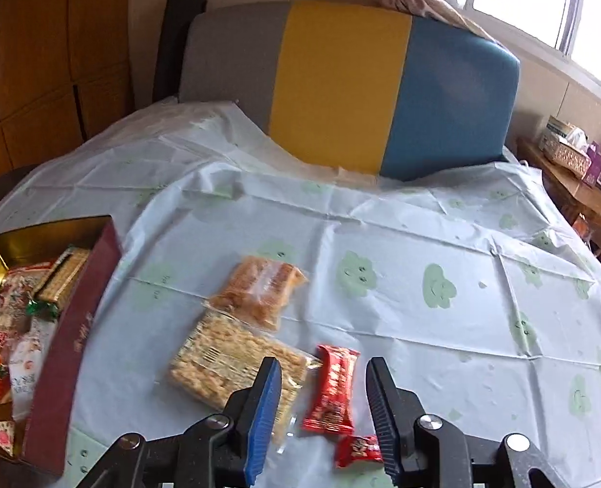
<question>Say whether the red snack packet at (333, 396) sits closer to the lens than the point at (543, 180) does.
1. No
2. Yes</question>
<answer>2</answer>
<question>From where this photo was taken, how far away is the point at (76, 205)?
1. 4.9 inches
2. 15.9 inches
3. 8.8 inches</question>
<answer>2</answer>
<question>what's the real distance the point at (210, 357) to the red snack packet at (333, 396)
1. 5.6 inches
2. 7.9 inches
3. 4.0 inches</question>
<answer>3</answer>
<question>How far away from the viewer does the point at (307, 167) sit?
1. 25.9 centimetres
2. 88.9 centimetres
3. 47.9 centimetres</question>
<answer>2</answer>
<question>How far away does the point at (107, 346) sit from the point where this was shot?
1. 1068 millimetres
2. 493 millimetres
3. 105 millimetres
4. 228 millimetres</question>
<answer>4</answer>
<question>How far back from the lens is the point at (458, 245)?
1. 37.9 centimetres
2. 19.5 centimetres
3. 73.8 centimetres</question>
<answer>1</answer>
